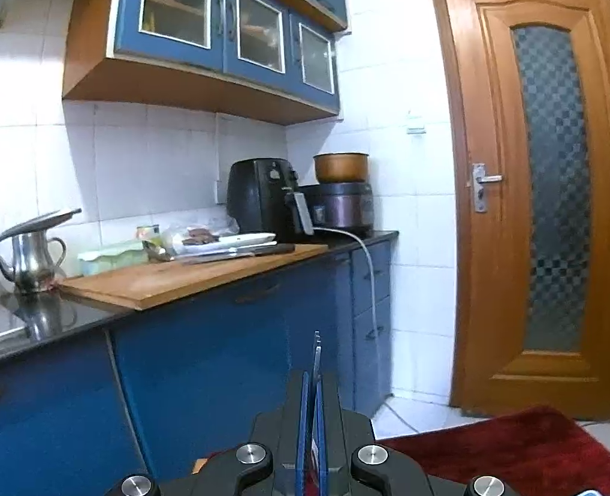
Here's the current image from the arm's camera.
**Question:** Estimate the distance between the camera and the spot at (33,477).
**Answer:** 14.3 in

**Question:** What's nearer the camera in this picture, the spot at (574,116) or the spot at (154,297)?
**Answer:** the spot at (154,297)

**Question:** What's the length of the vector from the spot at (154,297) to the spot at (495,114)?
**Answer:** 49.6 in

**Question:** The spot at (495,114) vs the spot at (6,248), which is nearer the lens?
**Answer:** the spot at (6,248)

